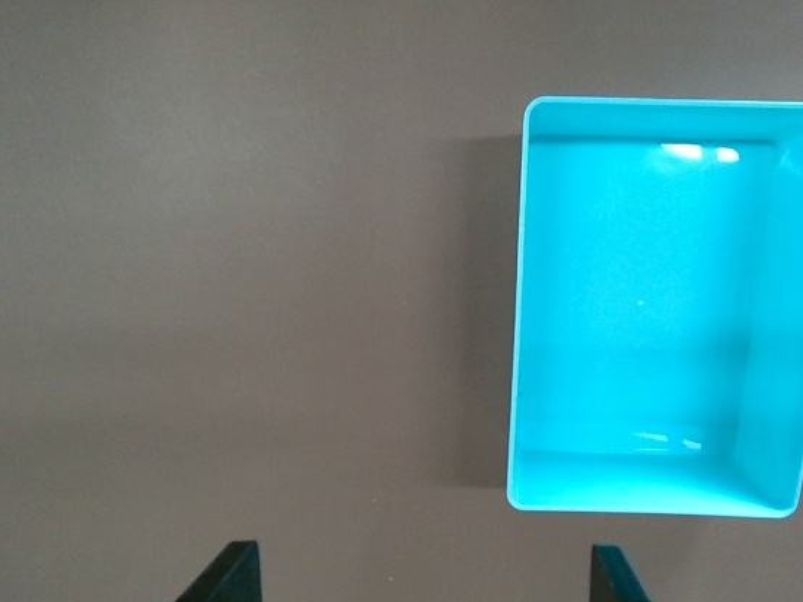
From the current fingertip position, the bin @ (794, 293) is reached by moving 28.2 centimeters right, 7.3 centimeters up and 30.5 centimeters forward.
